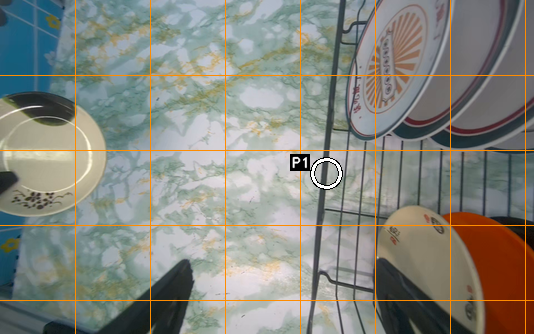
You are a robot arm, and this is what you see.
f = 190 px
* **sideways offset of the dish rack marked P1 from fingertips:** 0.081 m to the right
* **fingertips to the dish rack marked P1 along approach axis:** 0.215 m
